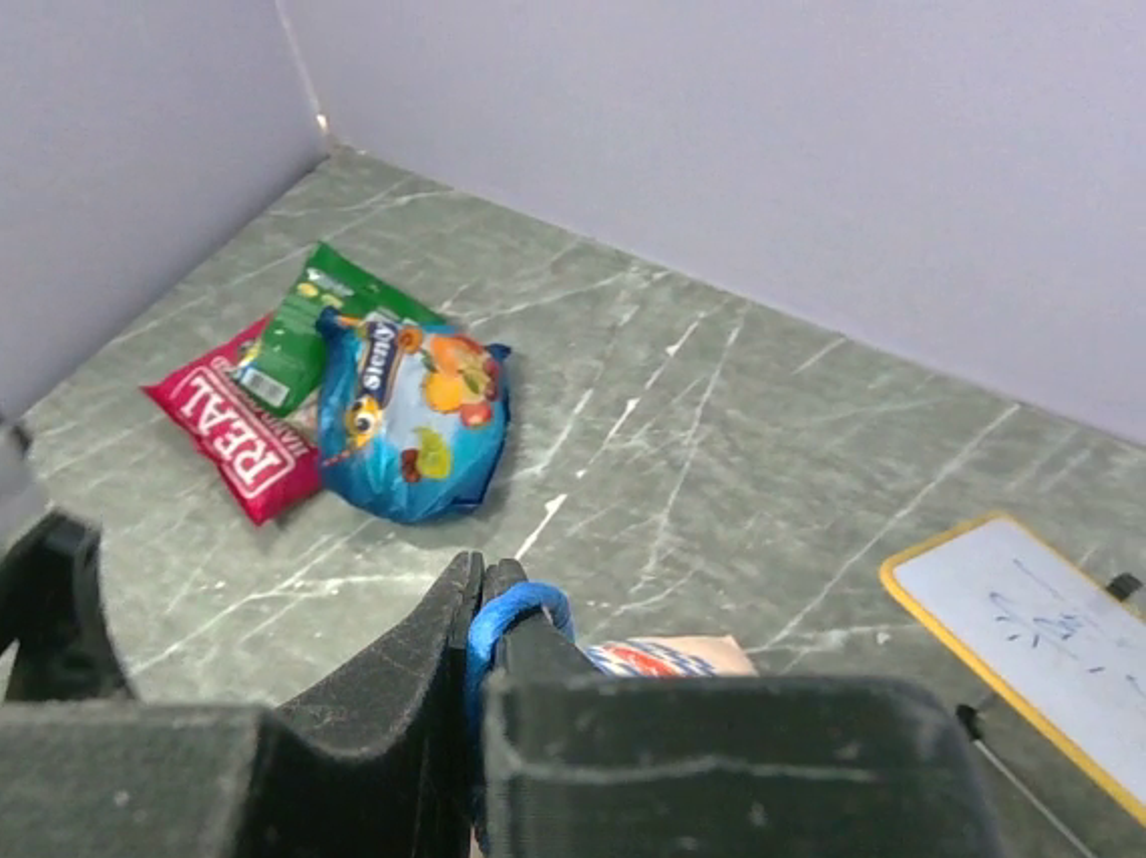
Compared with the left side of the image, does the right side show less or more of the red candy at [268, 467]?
less
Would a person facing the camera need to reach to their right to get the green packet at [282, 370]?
yes
